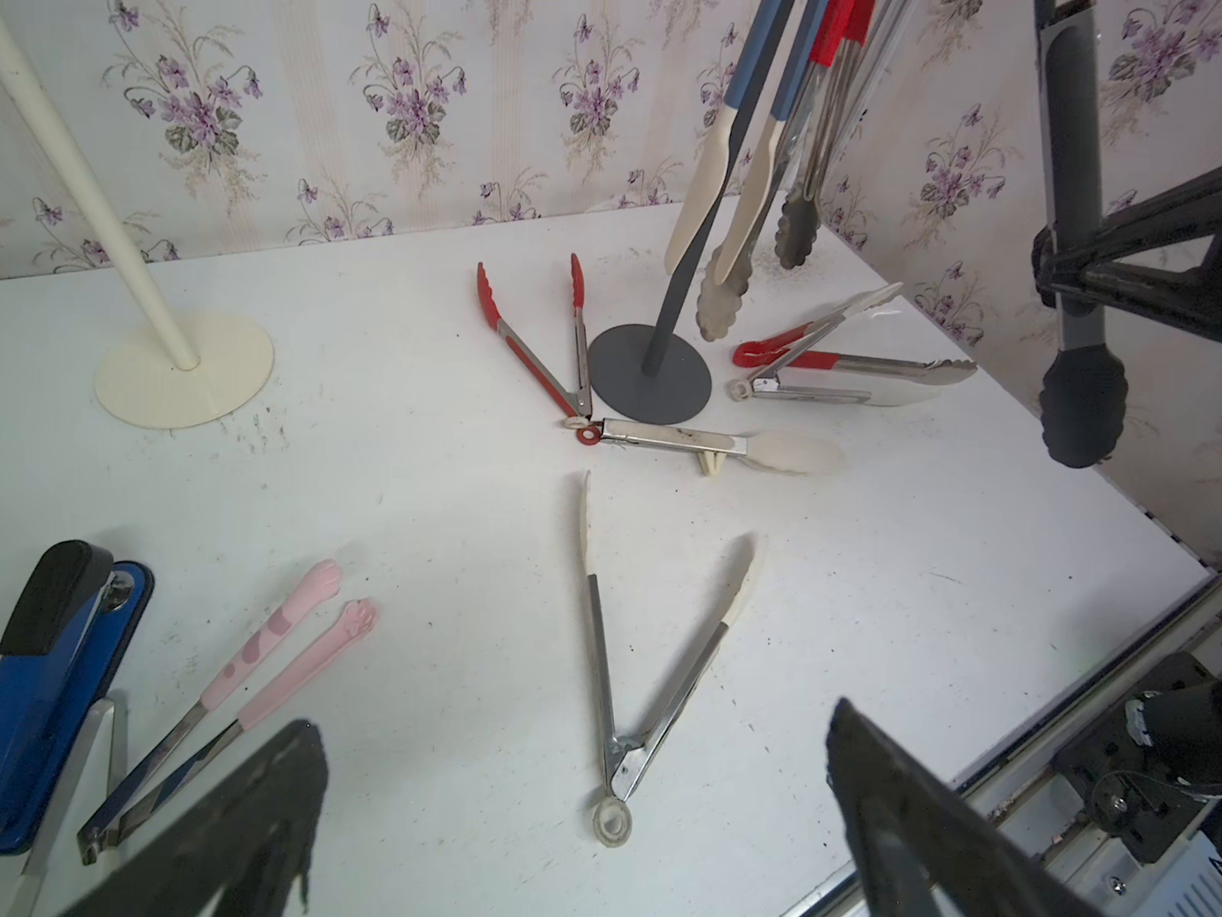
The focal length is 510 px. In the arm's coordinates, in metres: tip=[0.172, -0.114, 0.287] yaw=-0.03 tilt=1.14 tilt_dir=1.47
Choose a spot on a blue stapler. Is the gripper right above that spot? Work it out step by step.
Blue stapler: at (80, 603)
Going straight down, the gripper lands at: (511, 839)
Gap right in the image ≈ -0.269 m
Gap up in the image ≈ 0.106 m
Image right, in the arm's axes = (cos(yaw), sin(yaw)) = (cos(-0.03), sin(-0.03)) = (1.000, -0.030)
Image up, in the arm's axes = (-sin(yaw), cos(yaw)) = (0.030, 1.000)
Move = gap right × image right + gap up × image up = -0.269 × (1.000, -0.030) + 0.106 × (0.030, 1.000) = (-0.266, 0.114) m
New position = tip + move = (0.172, -0.114) + (-0.266, 0.114) = (-0.094, 0.000) m
Length of the move = √((-0.266)² + 0.114²) = 0.289 m
Lined up (within 0.02 m)? 0.289 ≥ 0.02, so no
